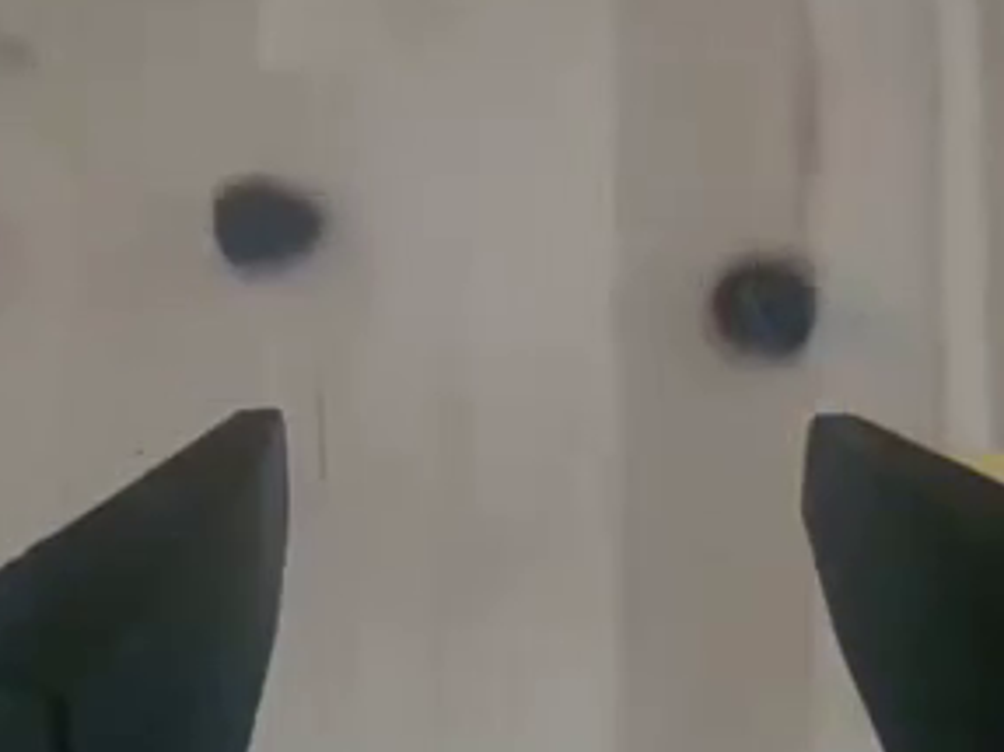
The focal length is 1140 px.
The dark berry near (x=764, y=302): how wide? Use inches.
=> roughly 1.0 in
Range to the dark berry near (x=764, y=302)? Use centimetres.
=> roughly 26.9 cm
